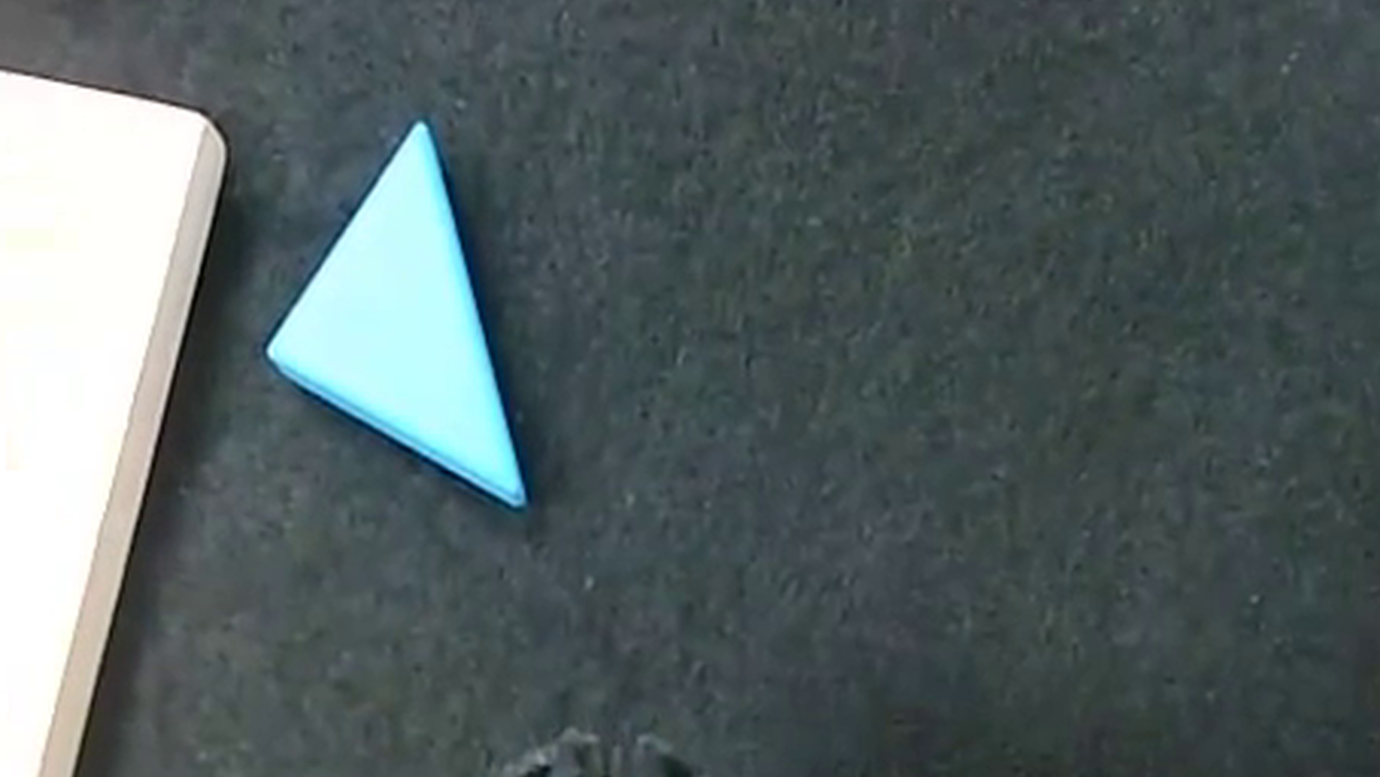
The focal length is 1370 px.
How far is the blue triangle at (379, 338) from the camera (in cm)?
15.5
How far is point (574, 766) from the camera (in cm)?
12.7
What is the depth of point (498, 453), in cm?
15.9
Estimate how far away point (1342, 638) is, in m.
0.168
